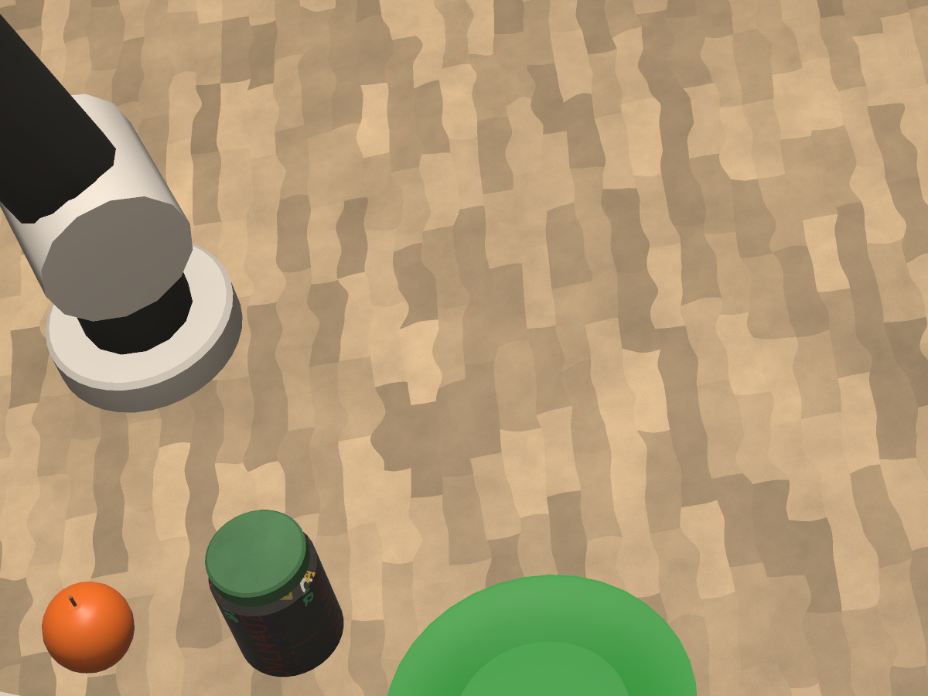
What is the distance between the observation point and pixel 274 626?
1480mm

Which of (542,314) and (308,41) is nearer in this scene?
(542,314)

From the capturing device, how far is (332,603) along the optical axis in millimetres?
1518

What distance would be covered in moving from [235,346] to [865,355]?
0.46 meters

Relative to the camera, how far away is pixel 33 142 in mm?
1513

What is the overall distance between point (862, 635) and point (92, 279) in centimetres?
57.1

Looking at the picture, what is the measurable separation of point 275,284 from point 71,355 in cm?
16.4

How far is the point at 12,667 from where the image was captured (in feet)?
5.19

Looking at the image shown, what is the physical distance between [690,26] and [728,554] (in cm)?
50.0

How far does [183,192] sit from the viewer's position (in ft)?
6.01

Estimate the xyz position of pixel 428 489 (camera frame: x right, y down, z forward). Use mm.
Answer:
(-24, 98, 1608)

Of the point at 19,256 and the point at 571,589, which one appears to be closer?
the point at 571,589

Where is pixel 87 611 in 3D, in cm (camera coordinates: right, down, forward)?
(-24.8, 17.4, 153.0)

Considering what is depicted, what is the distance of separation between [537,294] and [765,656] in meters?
0.35

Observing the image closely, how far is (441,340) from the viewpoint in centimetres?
168.9

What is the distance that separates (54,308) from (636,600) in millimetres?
515

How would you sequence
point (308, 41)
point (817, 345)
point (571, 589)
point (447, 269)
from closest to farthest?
point (571, 589)
point (817, 345)
point (447, 269)
point (308, 41)

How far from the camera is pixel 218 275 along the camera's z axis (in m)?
1.72

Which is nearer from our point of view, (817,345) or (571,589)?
(571,589)

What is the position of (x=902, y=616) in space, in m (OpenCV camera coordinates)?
(0.280, 0.171, 1.477)

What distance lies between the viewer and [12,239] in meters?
1.83

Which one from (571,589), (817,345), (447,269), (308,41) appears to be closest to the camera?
(571,589)

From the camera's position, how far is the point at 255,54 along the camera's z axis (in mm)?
1915
